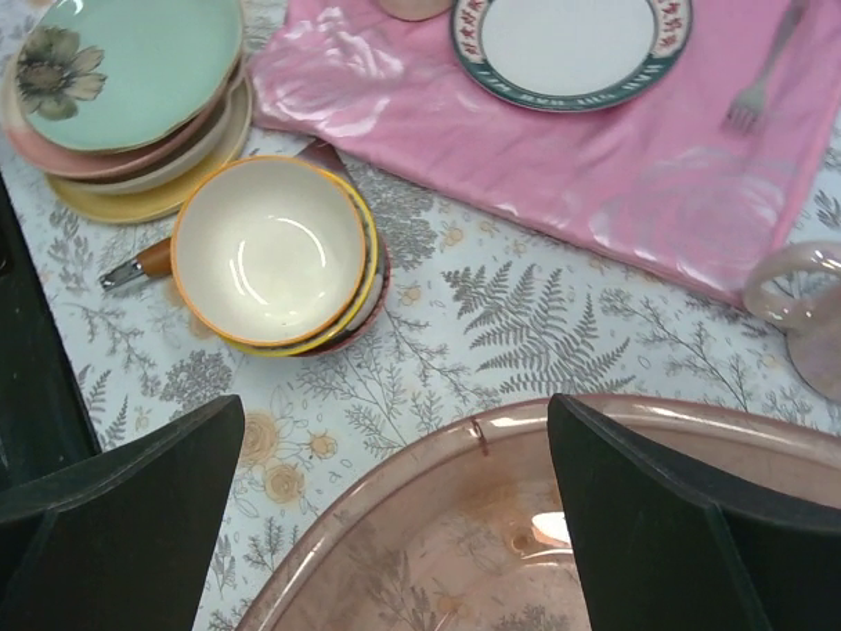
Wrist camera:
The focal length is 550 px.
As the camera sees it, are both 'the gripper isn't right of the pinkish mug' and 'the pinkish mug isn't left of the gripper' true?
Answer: yes
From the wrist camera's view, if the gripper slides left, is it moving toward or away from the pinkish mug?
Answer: away from
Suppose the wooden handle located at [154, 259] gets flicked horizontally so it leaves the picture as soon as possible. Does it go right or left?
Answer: left
